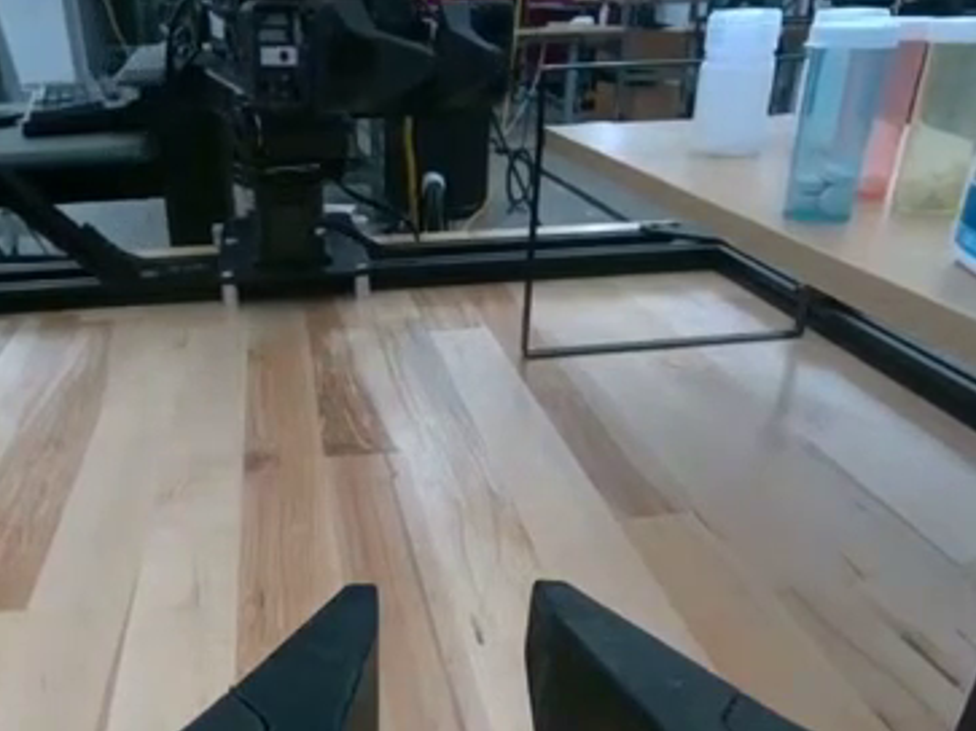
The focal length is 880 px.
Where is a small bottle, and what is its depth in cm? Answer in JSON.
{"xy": [850, 49], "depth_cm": 28.3}
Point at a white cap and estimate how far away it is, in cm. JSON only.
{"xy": [950, 28], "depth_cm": 28.6}
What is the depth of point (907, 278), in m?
0.24
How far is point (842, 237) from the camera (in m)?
0.28
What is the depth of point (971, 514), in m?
0.41
